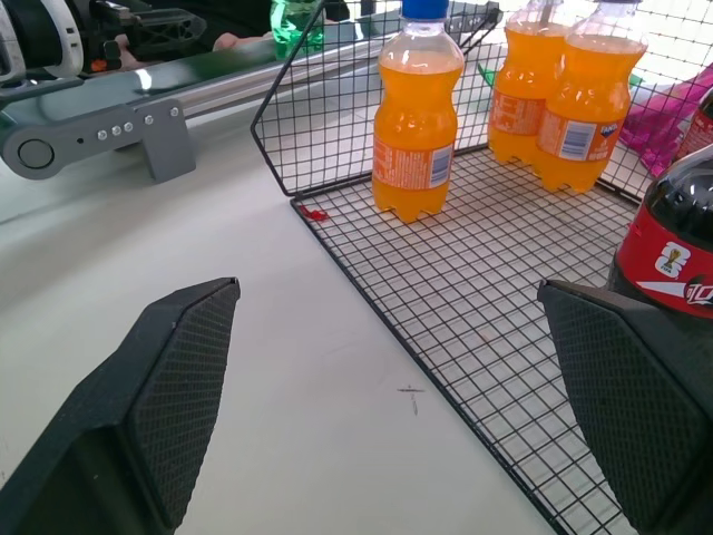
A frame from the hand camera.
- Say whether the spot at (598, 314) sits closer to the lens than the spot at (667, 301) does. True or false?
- true
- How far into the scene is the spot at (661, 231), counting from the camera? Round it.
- about 19 centimeters
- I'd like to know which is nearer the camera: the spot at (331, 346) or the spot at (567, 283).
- the spot at (567, 283)
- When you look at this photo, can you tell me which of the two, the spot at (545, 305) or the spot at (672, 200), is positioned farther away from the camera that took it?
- the spot at (672, 200)
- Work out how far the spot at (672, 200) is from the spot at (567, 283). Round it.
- about 13 centimeters
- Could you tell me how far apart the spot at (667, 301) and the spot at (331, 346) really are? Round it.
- about 17 centimeters
